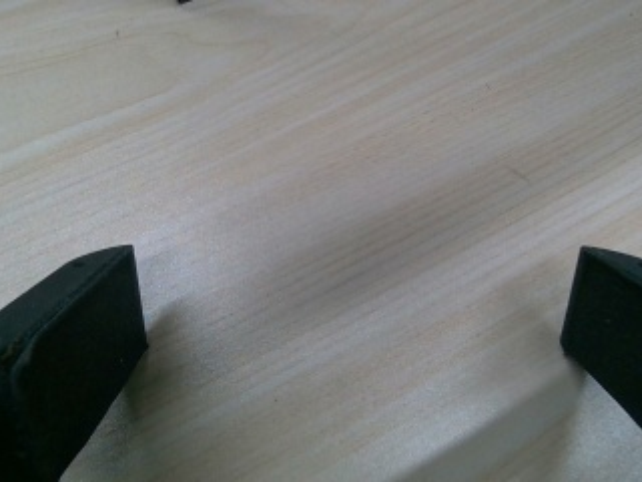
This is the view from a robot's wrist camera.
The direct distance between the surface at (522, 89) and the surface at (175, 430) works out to 131 millimetres.
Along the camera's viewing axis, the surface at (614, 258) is 74 millimetres out.
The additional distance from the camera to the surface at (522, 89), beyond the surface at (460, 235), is 22 millimetres.
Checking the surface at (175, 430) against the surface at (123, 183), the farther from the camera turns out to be the surface at (123, 183).
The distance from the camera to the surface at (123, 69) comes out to 133 millimetres.
